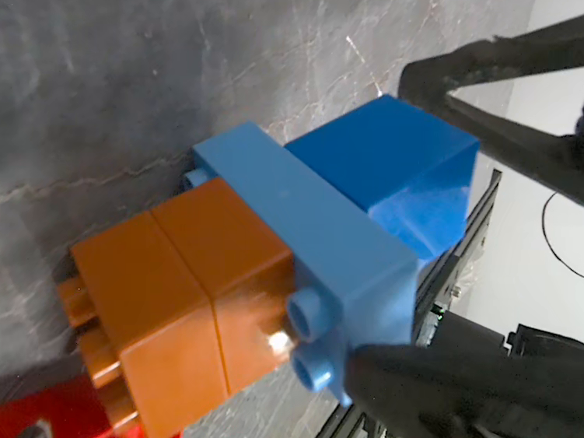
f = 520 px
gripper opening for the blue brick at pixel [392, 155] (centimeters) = 3.9
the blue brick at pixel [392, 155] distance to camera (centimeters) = 12.9
